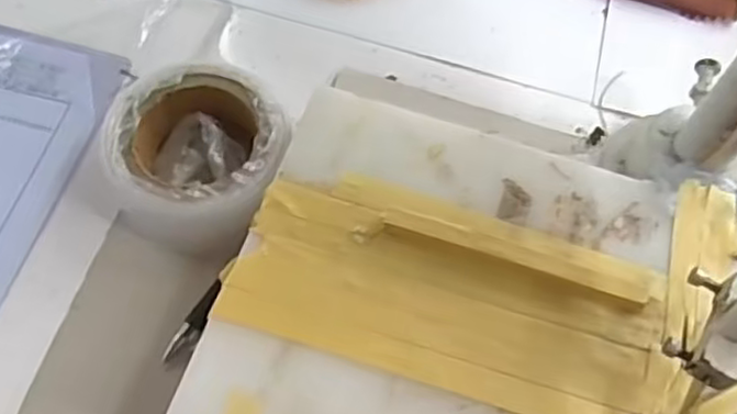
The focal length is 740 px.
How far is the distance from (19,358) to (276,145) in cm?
17.4

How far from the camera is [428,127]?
405 millimetres

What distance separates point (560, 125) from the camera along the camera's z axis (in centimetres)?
48.8

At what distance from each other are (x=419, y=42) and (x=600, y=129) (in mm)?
136

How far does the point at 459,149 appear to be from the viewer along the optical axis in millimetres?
400

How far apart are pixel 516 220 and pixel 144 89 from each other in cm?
22.0

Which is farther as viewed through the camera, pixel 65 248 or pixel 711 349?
pixel 65 248

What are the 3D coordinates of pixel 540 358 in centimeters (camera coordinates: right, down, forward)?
(8.0, 7.0, 35.2)

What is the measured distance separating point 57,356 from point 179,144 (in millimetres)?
133

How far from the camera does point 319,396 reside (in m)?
0.34

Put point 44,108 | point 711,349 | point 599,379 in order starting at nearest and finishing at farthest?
point 711,349, point 599,379, point 44,108

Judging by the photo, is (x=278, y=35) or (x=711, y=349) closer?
(x=711, y=349)

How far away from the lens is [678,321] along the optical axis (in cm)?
36.5

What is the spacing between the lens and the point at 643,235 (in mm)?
385

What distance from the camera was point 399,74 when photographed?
19.47 inches

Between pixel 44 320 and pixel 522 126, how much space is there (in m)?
0.31

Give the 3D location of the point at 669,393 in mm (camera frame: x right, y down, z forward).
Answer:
(138, 85, 348)

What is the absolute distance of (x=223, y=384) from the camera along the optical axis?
0.34 m

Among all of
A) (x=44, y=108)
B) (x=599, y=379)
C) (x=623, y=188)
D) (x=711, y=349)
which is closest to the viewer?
(x=711, y=349)

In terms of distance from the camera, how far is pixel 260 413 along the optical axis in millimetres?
334

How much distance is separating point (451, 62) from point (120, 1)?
9.12 inches

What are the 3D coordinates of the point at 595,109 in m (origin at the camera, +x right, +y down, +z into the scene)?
(0.152, -0.066, 0.495)

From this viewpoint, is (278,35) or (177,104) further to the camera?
(278,35)
